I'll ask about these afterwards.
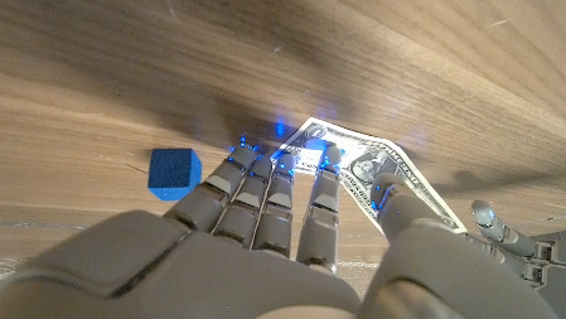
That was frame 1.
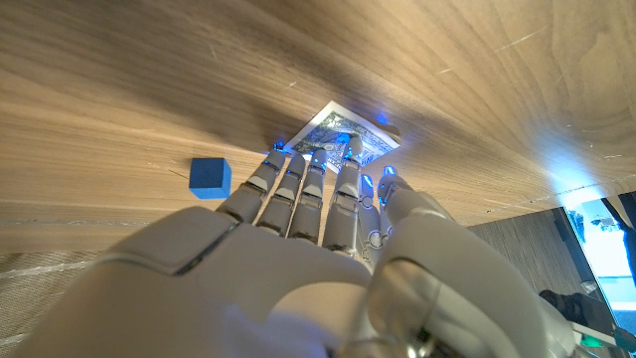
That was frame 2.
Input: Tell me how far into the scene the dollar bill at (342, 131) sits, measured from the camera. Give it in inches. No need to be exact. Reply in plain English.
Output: The distance between the lens and the dollar bill at (342, 131) is 6 in.
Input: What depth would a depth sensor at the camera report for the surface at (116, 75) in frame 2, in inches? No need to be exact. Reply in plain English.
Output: The surface at (116, 75) in frame 2 sits 4 in from the camera.
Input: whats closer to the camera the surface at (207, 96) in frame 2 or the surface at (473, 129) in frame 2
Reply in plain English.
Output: From the camera's viewpoint, the closer of the surface at (207, 96) in frame 2 and the surface at (473, 129) in frame 2 is the surface at (207, 96) in frame 2.
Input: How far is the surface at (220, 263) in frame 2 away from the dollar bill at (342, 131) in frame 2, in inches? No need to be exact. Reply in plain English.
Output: Between the surface at (220, 263) in frame 2 and the dollar bill at (342, 131) in frame 2, the distance is 5 in.
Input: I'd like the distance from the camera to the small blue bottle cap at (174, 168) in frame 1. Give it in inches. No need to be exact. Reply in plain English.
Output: The depth of the small blue bottle cap at (174, 168) in frame 1 is 7 in.
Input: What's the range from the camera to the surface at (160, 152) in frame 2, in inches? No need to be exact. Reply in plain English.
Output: From where the picture was taken, the surface at (160, 152) in frame 2 is about 7 in away.
